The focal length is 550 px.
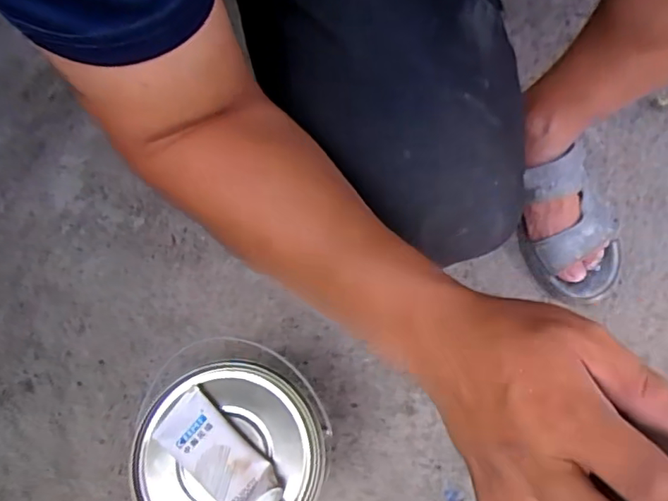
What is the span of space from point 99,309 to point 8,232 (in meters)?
0.18

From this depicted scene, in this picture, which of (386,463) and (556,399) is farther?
(386,463)

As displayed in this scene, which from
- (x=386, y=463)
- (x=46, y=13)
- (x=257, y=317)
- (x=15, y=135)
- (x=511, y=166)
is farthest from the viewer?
(x=15, y=135)

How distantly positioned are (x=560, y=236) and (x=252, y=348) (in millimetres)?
378

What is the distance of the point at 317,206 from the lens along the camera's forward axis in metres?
0.31

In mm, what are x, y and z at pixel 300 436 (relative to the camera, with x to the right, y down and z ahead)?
(-27, 152, 442)

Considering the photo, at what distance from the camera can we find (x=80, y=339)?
0.66m

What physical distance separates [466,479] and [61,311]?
512 mm

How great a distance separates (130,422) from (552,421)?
1.726ft

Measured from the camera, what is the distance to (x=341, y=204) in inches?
12.20

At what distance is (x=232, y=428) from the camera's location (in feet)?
1.42

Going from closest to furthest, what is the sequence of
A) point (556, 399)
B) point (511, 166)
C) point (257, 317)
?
point (556, 399) → point (511, 166) → point (257, 317)

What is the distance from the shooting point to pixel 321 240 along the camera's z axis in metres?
0.30

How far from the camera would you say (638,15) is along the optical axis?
0.44 m

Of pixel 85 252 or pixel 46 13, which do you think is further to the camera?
pixel 85 252

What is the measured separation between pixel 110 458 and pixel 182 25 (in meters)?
0.49

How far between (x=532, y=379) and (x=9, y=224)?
729 millimetres

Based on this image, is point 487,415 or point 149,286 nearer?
point 487,415

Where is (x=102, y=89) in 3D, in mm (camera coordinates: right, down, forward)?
(-125, -86, 297)

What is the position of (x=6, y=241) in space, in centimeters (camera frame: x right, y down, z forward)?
(-43.0, -1.1, 71.8)

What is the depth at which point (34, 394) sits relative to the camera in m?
0.64

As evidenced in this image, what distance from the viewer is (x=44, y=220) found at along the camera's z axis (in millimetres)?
731

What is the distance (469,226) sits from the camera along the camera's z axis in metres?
0.37
